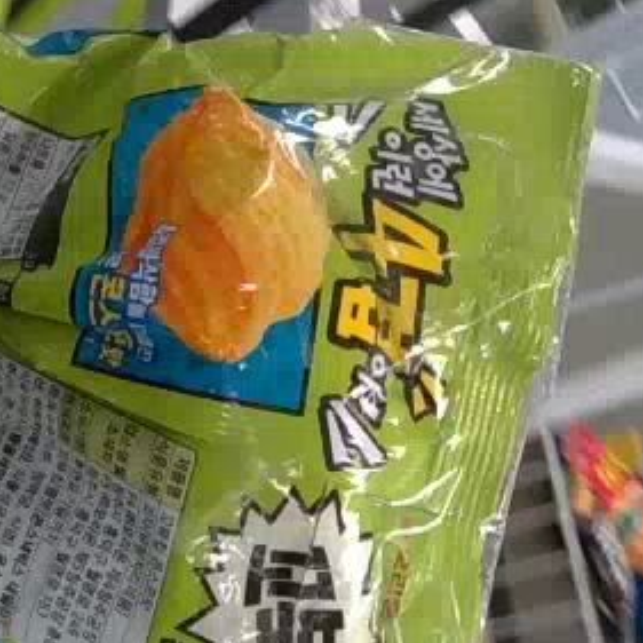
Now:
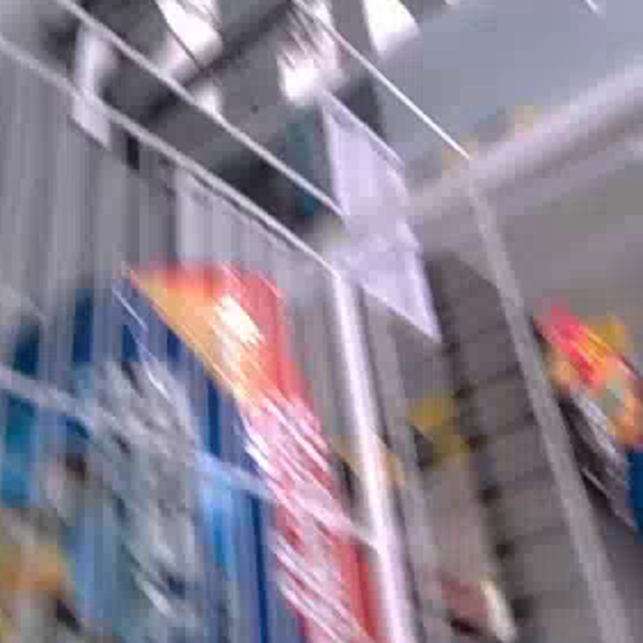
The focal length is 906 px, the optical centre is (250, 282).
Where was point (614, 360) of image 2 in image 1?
[632, 483]
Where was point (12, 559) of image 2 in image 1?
out of view
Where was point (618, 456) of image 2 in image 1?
[629, 585]
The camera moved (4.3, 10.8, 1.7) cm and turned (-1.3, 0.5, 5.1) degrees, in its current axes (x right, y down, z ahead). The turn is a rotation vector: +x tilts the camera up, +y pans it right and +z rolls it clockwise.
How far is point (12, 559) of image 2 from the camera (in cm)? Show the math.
Same point in image 1: out of view, so can't triangulate
Depth ≈ 39.9 cm
